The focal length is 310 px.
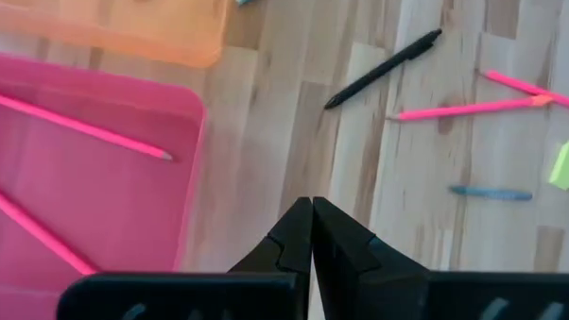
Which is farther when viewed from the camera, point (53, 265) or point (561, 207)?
point (561, 207)

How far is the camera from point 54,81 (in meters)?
0.265

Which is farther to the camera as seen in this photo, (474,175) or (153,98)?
(474,175)

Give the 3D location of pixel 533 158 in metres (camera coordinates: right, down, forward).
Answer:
(0.262, -0.002, 0.315)

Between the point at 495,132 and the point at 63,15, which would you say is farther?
the point at 495,132

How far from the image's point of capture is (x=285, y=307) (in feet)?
0.118

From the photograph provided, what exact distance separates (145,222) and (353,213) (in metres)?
0.188

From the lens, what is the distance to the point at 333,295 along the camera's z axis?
0.258ft

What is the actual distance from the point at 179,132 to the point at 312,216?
8.56 inches

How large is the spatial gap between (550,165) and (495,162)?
6.4 cm

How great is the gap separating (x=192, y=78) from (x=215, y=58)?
0.029m

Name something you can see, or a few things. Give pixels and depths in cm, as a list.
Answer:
- pink bin (96, 204): 26.4 cm

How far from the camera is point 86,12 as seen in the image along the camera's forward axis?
0.885 ft

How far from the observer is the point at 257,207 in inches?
11.04

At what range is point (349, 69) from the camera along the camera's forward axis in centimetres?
29.8

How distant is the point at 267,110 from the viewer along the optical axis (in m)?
0.287

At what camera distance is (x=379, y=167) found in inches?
11.64

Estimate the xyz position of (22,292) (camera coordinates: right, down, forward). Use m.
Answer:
(-0.217, 0.109, 0.254)
